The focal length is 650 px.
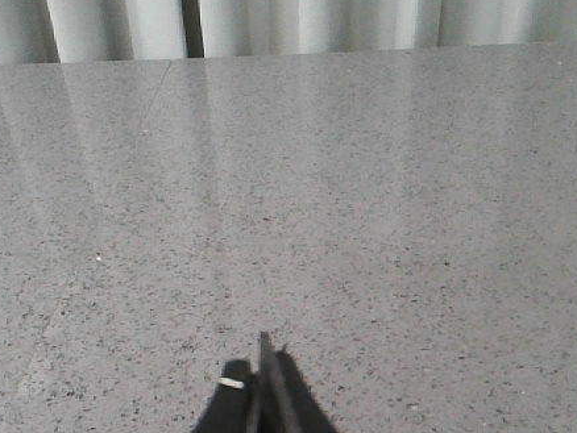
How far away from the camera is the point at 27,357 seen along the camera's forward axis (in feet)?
1.130

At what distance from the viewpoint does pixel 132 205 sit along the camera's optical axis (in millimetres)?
476

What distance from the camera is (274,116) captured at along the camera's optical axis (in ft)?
1.996

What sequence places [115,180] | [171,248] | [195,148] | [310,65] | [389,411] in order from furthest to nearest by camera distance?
[310,65] > [195,148] > [115,180] > [171,248] > [389,411]

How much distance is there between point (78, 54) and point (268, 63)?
0.233m

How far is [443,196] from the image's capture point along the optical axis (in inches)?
18.71

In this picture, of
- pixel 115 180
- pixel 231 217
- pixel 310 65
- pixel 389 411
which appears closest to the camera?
pixel 389 411

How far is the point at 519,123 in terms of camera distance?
1.891ft

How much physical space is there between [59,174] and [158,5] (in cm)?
29.5

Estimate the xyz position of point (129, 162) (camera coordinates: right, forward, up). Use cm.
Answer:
(-13.3, 53.6, 4.5)

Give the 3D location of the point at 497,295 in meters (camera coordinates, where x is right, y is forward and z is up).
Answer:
(0.120, 0.381, -0.046)

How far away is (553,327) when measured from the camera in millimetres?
358

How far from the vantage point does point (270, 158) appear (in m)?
0.536

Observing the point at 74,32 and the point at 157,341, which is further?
the point at 74,32

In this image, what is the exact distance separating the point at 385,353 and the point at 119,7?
0.582m

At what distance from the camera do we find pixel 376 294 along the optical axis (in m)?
0.385

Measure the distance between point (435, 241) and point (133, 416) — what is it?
0.223m

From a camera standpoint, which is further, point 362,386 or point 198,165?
point 198,165

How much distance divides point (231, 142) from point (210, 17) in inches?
9.72

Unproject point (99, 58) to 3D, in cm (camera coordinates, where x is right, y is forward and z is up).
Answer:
(-23.0, 78.2, 19.2)

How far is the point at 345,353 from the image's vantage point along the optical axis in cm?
34.3

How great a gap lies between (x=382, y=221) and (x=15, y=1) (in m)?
0.542

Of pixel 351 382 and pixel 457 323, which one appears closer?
pixel 351 382
